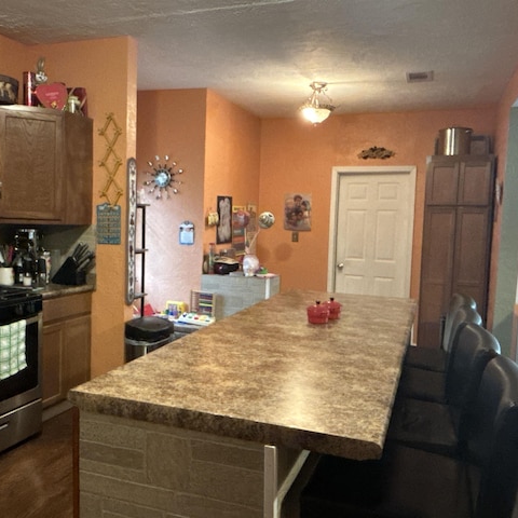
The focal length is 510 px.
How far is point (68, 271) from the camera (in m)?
3.555
